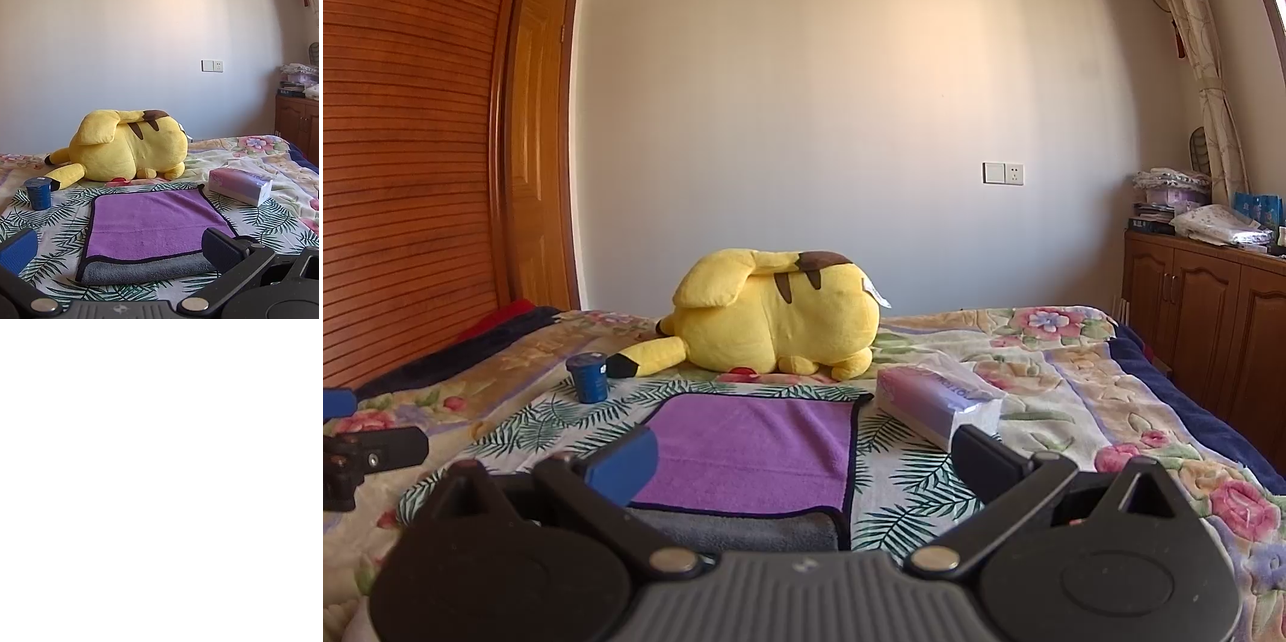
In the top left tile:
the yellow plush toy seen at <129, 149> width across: 223mm
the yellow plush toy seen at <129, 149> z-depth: 800mm
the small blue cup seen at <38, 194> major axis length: 81mm
